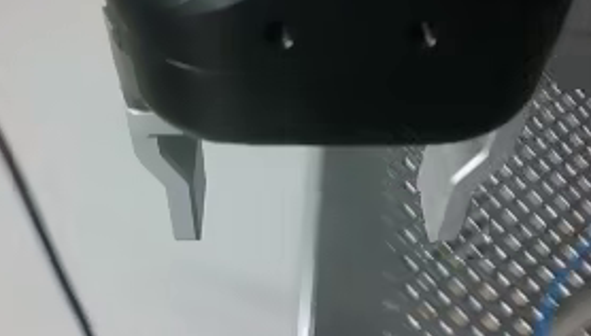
Q: Distance of the spot at pixel 24,20 from the lens?
A: about 50.5 cm
Q: Please give distance of the spot at pixel 32,147 from the spot at pixel 24,20.
A: about 12.8 cm
Q: How far does the spot at pixel 400,177 sit from the spot at pixel 360,205?
A: about 4.0 cm
Q: Along the viewing direction, how far away is the spot at pixel 400,177?
A: about 45.9 cm
Q: Give an estimate of the distance between the spot at pixel 213,222 and the spot at pixel 83,222.
A: about 8.3 cm
